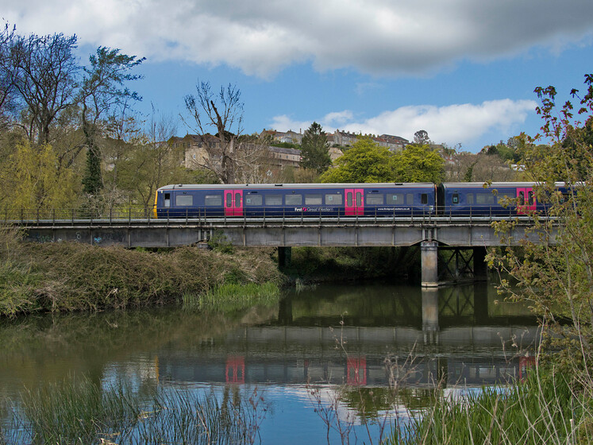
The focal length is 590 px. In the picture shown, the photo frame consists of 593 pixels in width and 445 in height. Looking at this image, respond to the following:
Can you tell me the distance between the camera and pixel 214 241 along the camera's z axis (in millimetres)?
33135

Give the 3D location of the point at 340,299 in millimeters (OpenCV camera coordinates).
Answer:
(2359, 4067, 31527)

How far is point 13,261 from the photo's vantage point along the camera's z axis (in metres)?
23.7

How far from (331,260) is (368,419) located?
32624 mm

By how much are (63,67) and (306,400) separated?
38.3 meters

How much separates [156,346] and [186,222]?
16.2 m

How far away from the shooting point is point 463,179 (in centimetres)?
6609

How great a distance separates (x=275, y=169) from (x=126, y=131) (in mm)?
26092

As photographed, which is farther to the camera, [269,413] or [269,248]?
[269,248]

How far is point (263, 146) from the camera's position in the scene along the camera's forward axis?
162ft

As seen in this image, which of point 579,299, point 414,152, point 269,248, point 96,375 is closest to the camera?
point 579,299

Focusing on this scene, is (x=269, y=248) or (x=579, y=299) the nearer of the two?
(x=579, y=299)

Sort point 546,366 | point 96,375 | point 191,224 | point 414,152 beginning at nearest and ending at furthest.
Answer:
point 546,366
point 96,375
point 191,224
point 414,152

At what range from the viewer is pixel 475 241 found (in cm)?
3292

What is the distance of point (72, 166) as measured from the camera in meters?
46.2

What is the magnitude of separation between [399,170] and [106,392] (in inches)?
1731

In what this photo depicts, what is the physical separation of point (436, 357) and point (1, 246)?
17.9m

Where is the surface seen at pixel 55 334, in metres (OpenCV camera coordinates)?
(-8.18, 3.82, 20.15)

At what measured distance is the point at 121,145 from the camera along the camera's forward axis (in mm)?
49807

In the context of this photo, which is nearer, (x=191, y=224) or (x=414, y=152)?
(x=191, y=224)

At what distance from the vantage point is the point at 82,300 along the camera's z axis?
984 inches

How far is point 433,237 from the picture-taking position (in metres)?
33.3

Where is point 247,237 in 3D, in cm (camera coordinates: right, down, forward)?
(-280, 84, 3380)
